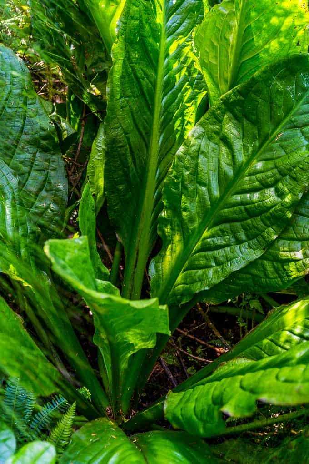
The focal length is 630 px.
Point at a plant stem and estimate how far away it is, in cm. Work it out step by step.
Pixel: (147, 191)
Edge pixels: (134, 298), (164, 1)
Size in pixels = sqrt((164 - 134)^2 + (298 - 1)^2) = 299 px
Actual size: about 62.9 cm
Depth = focal length * actual size / size in pixels = 630 * 62.9 / 299 = 132.5 cm
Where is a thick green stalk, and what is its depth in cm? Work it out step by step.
Pixel: (116, 263)
Edge pixels: (113, 284), (119, 241)
Size in pixels = sqrt((119 - 113)^2 + (284 - 241)^2) = 43 px
Actual size: about 9.7 cm
Depth = focal length * actual size / size in pixels = 630 * 9.7 / 43 = 142.1 cm
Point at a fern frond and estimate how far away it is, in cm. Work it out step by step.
Pixel: (63, 430)
Edge pixels: (57, 454), (73, 402)
Size in pixels = sqrt((73 - 57)^2 + (454 - 402)^2) = 54 px
Actual size: about 8.6 cm
Depth = focal length * actual size / size in pixels = 630 * 8.6 / 54 = 100.3 cm
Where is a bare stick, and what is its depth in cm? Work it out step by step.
Pixel: (80, 140)
Edge pixels: (70, 176), (84, 103)
Size in pixels = sqrt((84 - 70)^2 + (176 - 103)^2) = 74 px
Actual size: about 18.1 cm
Depth = focal length * actual size / size in pixels = 630 * 18.1 / 74 = 154.1 cm
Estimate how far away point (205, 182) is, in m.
1.216
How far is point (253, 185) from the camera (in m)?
1.189
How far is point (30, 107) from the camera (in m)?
1.340
